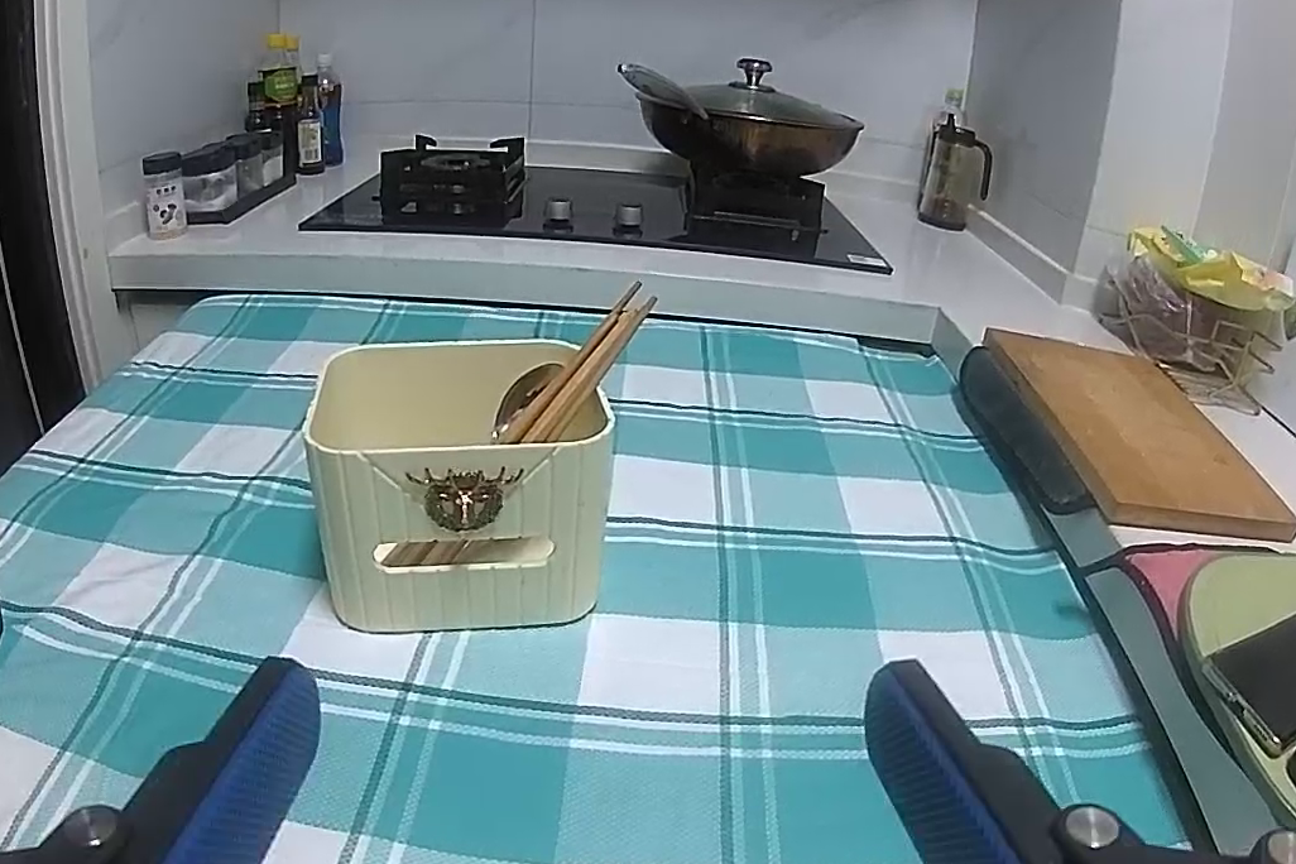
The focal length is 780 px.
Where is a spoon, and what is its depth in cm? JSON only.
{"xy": [534, 379], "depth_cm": 49.4}
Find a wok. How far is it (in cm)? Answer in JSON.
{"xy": [744, 123], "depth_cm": 89.6}
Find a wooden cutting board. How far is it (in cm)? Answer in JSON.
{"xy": [1152, 459], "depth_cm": 49.2}
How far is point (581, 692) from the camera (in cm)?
40.5
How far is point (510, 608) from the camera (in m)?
0.434
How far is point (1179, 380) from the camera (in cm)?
68.9
